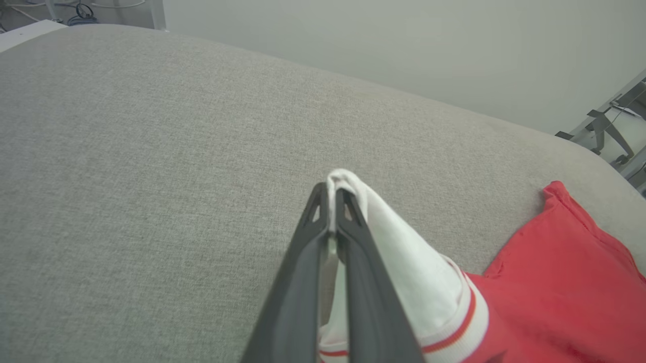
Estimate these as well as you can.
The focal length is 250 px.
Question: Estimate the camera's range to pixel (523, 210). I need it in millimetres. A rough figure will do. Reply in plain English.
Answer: Depth: 271 millimetres.

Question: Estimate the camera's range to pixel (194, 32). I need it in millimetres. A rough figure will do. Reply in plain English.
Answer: Depth: 574 millimetres.

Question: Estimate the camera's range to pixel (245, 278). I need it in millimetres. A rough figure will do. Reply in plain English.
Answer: Depth: 159 millimetres.

